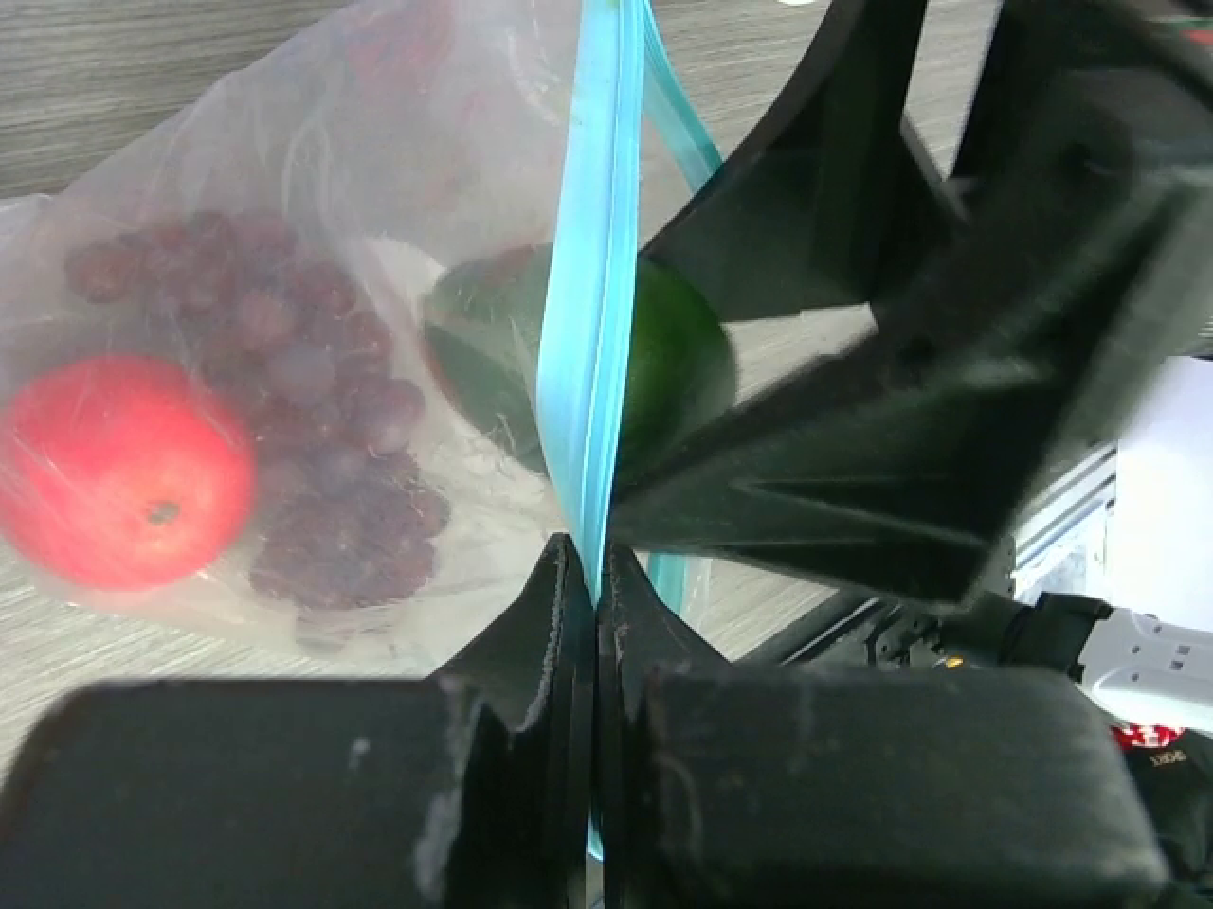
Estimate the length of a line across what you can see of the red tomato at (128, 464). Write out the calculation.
True size ~ 8.8 cm
Opposite edges: (128, 356), (128, 591)
Apparent size = 591 - 356 = 235 px
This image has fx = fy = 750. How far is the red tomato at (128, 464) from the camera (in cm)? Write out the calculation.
Distance from the camera = focal length * true size / apparent size = 750 * 8.8 / 235 = 28.1 cm
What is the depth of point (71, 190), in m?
0.26
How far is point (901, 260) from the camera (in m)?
0.18
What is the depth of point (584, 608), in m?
0.11
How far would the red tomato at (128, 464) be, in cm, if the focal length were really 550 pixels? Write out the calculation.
Distance from the camera = focal length * true size / apparent size = 550 * 8.8 / 235 = 20.6 cm
